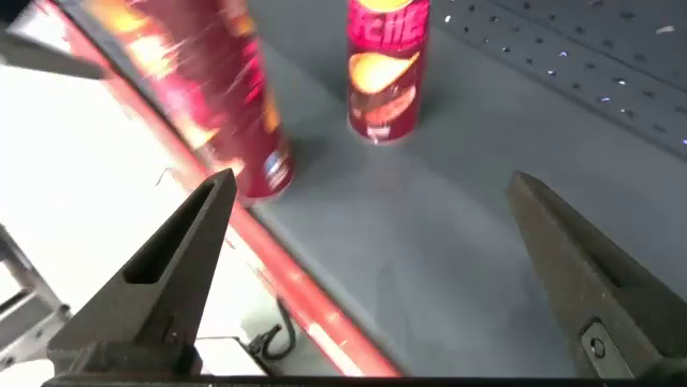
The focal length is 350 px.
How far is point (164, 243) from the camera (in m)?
0.09
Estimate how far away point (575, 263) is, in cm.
8.5
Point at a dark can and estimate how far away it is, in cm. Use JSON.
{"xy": [388, 22], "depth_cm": 21.6}
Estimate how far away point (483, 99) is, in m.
0.35
